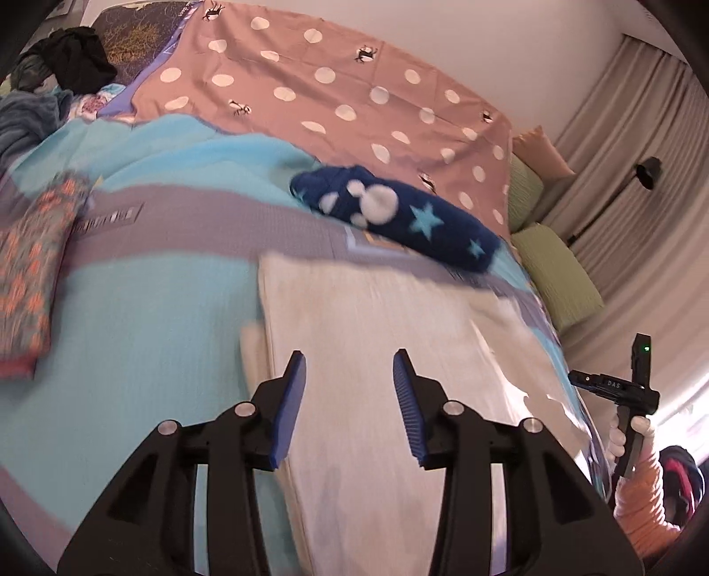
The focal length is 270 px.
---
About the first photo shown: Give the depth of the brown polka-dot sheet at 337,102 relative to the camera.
70.4 centimeters.
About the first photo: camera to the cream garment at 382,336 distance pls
24.5 centimeters.
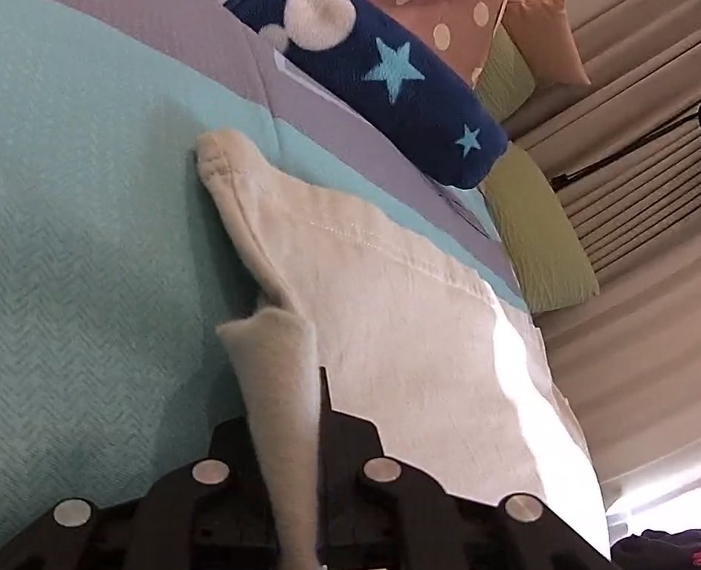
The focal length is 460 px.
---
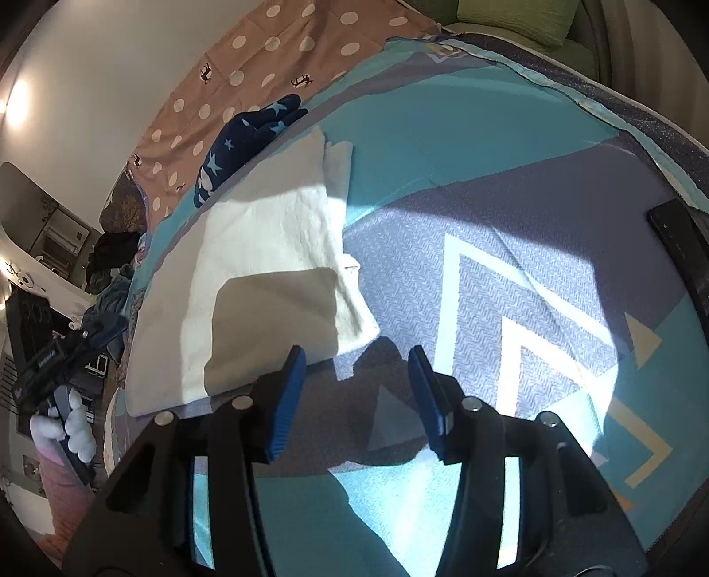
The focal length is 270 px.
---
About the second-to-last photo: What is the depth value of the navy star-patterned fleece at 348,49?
34.5 centimeters.
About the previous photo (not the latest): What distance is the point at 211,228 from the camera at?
12.9 centimeters.
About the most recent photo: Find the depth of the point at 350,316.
16.2 centimeters.
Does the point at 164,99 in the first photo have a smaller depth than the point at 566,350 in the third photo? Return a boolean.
False
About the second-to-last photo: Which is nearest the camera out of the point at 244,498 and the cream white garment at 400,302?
The point at 244,498.
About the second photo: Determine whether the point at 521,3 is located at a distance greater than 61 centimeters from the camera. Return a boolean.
True
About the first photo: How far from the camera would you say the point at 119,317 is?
15.9 centimeters.
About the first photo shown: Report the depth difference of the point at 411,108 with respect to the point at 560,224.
-33.7 centimeters.
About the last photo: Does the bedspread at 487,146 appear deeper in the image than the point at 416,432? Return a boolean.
True
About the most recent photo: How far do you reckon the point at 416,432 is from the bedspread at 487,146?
23.5 centimeters.
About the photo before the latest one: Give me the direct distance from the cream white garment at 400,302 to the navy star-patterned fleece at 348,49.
25.9 centimeters.
